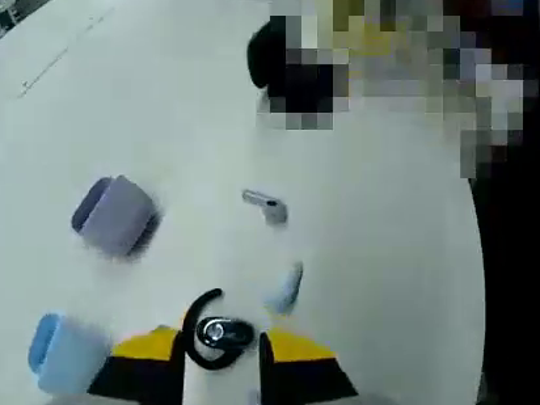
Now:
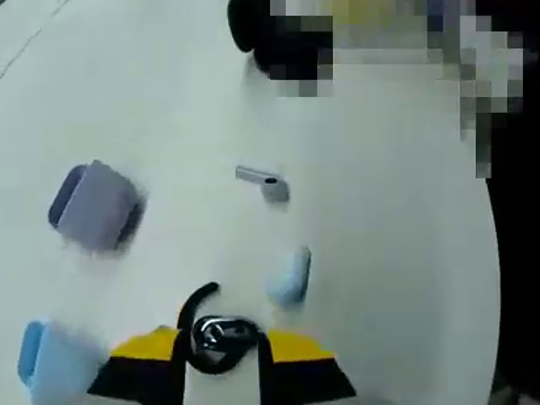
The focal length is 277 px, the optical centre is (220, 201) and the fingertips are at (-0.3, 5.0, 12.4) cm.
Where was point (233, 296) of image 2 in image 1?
[233, 302]
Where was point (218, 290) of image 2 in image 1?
[221, 295]
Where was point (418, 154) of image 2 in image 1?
[414, 183]
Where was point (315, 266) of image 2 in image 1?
[307, 280]
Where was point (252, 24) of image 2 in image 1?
[269, 62]
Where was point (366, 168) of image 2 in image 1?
[361, 195]
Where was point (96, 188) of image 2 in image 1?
[119, 199]
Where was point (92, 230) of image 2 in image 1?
[112, 236]
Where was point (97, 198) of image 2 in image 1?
[120, 209]
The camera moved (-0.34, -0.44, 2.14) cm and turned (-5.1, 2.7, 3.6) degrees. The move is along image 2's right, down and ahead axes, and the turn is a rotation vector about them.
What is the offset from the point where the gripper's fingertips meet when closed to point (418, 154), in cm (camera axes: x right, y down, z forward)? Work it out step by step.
Match in image 1: (414, 183)
Lens distortion: too large to triangulate
Depth ≈ 16.6 cm
Right of the camera ≈ 14.8 cm
Down from the camera ≈ -3.6 cm
From the fingertips = (right, down, depth) − fingertips = (14.8, -3.6, 16.6) − (-0.3, 5.0, 12.4) = (15.1, -8.6, 4.2) cm
Would closing now pinch that exact spot? no
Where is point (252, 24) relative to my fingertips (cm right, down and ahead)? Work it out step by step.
Match in image 1: (269, 62)
Lens distortion: too large to triangulate
Depth ≈ 18.3 cm
Right of the camera ≈ 2.5 cm
Down from the camera ≈ -13.8 cm
From the fingertips = (right, down, depth) − fingertips = (2.5, -13.8, 18.3) − (-0.3, 5.0, 12.4) = (2.8, -18.8, 5.9) cm
Would closing now pinch that exact spot? no
